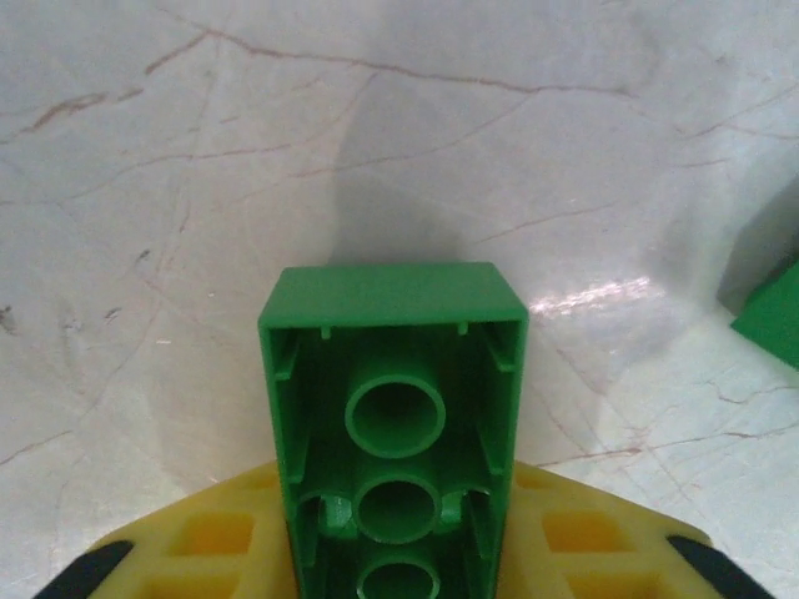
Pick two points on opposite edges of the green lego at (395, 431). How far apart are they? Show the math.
Actual size ≈ 3.2 cm
Edge pixels: (274, 431), (514, 431)
Size in pixels = 514 − 274 = 240 px
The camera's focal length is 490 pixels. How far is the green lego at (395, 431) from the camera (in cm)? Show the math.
Distance from the camera = focal length × actual size ÷ size in pixels = 490 × 3.2 ÷ 240 = 6.5 cm
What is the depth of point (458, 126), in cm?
7.1
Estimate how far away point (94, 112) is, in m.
0.066
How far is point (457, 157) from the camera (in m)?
0.072
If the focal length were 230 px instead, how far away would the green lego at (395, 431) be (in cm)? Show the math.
Distance from the camera = focal length × actual size ÷ size in pixels = 230 × 3.2 ÷ 240 = 3.1 cm
